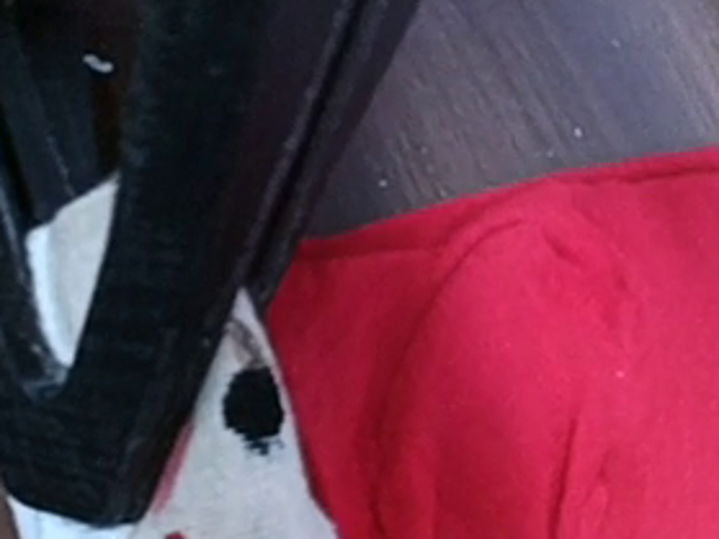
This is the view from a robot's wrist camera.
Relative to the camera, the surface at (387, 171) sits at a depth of 14 cm.
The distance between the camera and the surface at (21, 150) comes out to 8 cm.
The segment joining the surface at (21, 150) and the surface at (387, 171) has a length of 7 cm.
